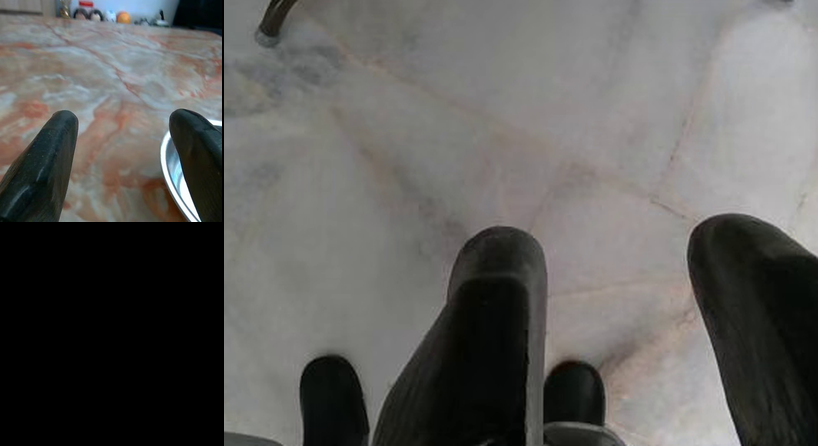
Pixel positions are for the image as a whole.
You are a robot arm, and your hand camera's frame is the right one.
- What's the z-distance of the floor at pixel <526, 109> from the camera?
- 667 mm
- What's the distance from my viewpoint to the spot at <633, 42>?
- 659 mm
- At what distance from the camera does the spot at <793, 214> appear?
- 612 mm
